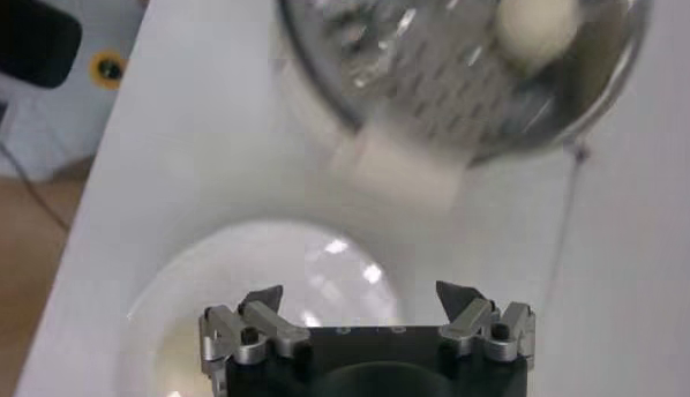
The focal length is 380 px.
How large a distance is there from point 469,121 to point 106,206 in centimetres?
36.9

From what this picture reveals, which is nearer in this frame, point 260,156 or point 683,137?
point 260,156

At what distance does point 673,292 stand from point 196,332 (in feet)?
2.285

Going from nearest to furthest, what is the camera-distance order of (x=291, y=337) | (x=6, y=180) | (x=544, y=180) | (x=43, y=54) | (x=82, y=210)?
(x=291, y=337) < (x=82, y=210) < (x=544, y=180) < (x=43, y=54) < (x=6, y=180)

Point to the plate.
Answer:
(267, 281)

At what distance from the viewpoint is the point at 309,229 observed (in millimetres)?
415

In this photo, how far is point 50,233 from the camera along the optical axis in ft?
3.315

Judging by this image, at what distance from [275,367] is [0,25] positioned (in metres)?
1.002

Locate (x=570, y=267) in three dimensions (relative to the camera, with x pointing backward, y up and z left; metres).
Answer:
(-0.541, -0.099, -0.324)

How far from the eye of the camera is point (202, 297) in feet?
1.323

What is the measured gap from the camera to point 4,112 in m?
0.801

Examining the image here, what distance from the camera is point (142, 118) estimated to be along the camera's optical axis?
0.402 meters

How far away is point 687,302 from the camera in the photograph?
0.593 m

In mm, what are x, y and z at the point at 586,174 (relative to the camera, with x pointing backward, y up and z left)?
(-553, 35, -353)

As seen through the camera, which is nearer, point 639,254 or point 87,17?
point 639,254

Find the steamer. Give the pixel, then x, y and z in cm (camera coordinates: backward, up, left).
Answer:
(435,79), at (-33.1, 10.4, -7.9)

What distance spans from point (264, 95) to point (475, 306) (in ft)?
1.128

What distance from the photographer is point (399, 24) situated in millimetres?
322

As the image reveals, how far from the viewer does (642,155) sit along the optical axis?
581 millimetres
